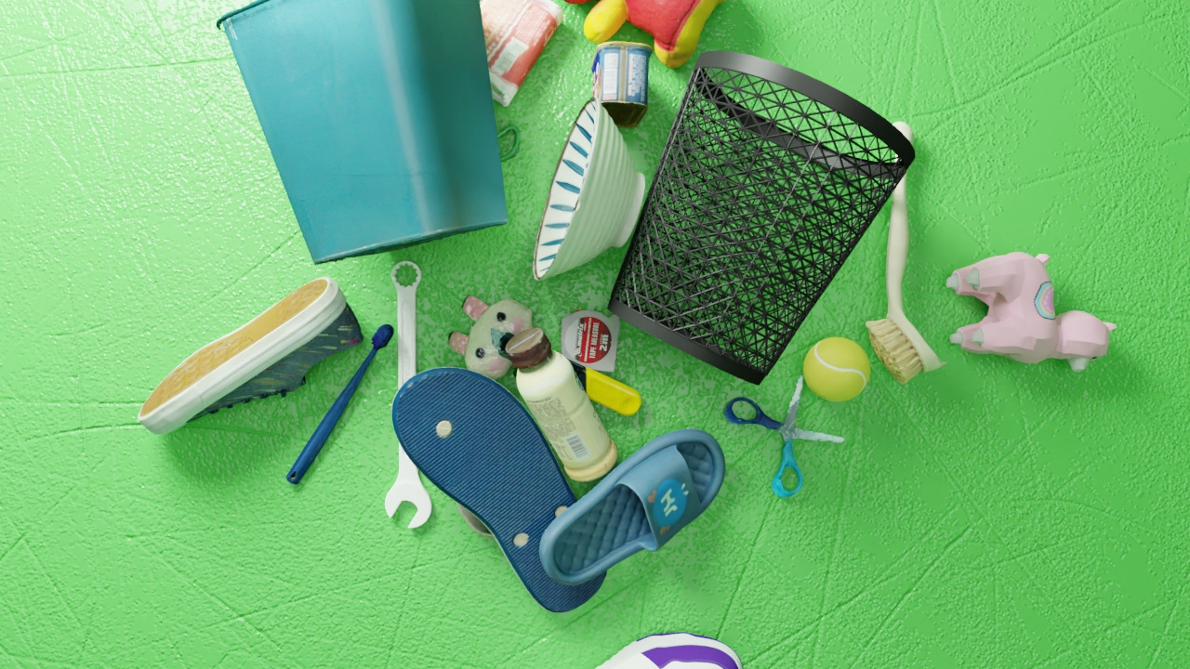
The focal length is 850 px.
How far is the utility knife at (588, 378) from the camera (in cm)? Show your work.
Opposite edges: (492, 329), (641, 404)
Physical span across the view ~ 16.6 cm
Span in the image = sqrt((641 - 492)**2 + (404 - 329)**2) = 167 px
Depth = focal length * physical span / span in the image = 850 * 16.6 / 167 = 84.5 cm
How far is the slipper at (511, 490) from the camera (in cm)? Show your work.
Opposite edges: (411, 377), (599, 588)
Physical span across the view ~ 28.4 cm
Span in the image = sqrt((599 - 411)**2 + (588 - 377)**2) = 283 px
Depth = focal length * physical span / span in the image = 850 * 28.4 / 283 = 85.3 cm
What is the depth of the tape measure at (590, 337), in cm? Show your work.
Opposite edges: (590, 310), (590, 368)
Physical span across the view ~ 6.0 cm
Span in the image = 368 - 310 = 58 px
Depth = focal length * physical span / span in the image = 850 * 6.0 / 58 = 87.9 cm
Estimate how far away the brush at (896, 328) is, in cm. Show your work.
Opposite edges: (894, 122), (926, 371)
Physical span across the view ~ 25.9 cm
Span in the image = sqrt((926 - 894)**2 + (371 - 122)**2) = 251 px
Depth = focal length * physical span / span in the image = 850 * 25.9 / 251 = 87.7 cm
